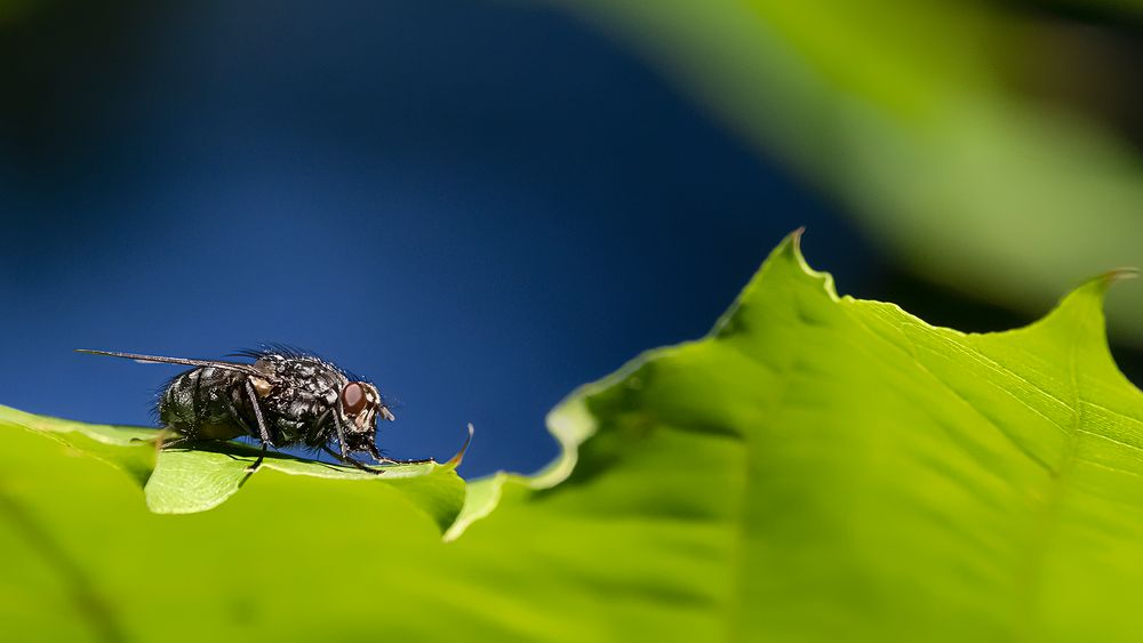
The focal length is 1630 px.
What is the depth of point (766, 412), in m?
0.03
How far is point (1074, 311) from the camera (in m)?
0.03
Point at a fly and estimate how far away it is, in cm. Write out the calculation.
Pixel: (273, 402)
Endpoints: (78, 351), (434, 460)
Span in pixels = √((434 − 78)² + (460 − 351)²) = 372 px
Actual span ≈ 1.2 cm
Distance from the camera = focal length × actual span ÷ span in pixels = 1630 × 1.2 ÷ 372 = 5.3 cm
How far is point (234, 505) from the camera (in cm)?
2.9
